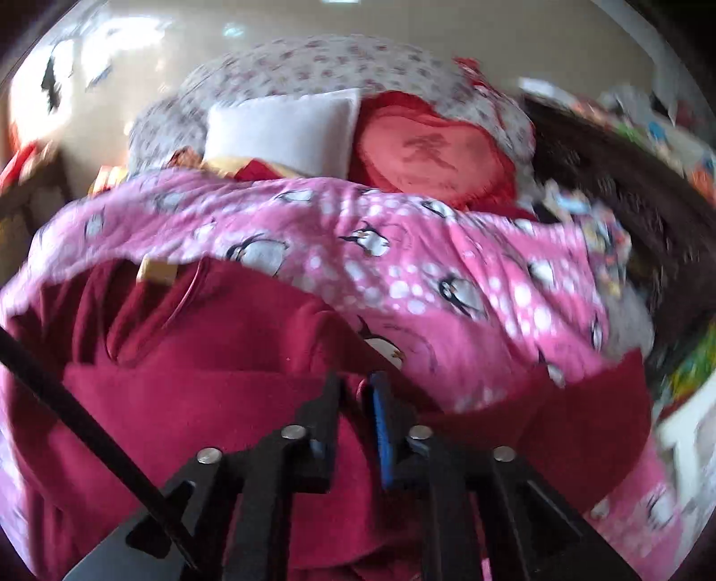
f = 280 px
[request] What's nearer the camera in this picture, the blanket at (448, 277) or the sweater at (202, 402)? Format: JSON
[reply] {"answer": "sweater"}
[request] What's nearer the camera in this picture, pixel (325, 525) or the small tan label at (157, 271)? Format: JSON
[reply] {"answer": "pixel (325, 525)"}
[request] What's nearer the camera in this picture, pixel (219, 233) or pixel (481, 154)? Format: JSON
[reply] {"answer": "pixel (219, 233)"}
[request] What's nearer the camera in this picture, pixel (449, 181) or pixel (286, 187)? Format: JSON
[reply] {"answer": "pixel (286, 187)"}
[request] What's nearer the camera in this picture, pixel (301, 261) or pixel (445, 220)? Format: JSON
[reply] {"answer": "pixel (301, 261)"}
[request] Find the real distance, not the image one, between the small tan label at (157, 271) and the sweater at (202, 402). (in mm) Format: JSON
[reply] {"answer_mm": 123}
